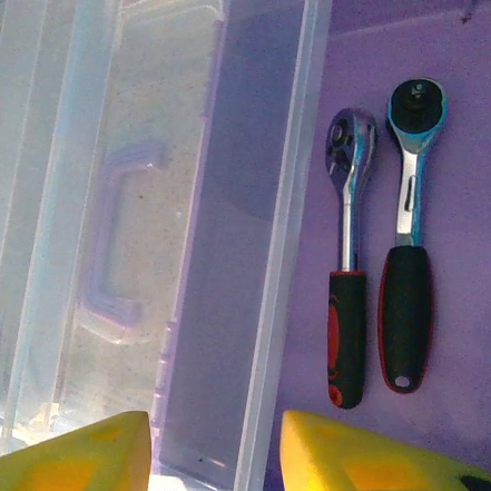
Operator: For a viewer looking at a mirror reflection of this photo, which item sits on the right-hand side, the purple handle or the black-gripped ratchet located at (405, 317)?
Robot: the purple handle
Operator: If only the right half of the picture were blacked out, would the red-gripped ratchet located at (347, 334) be mostly blacked out too?
Robot: yes
Operator: From the camera's view, is it untrue that the black-gripped ratchet located at (405, 317) is not to the right of the purple handle?
Robot: yes
Operator: After mirroring the image left-to-right, on which side of the gripper, right or left, would the red-gripped ratchet located at (347, 334) sit?
Robot: left
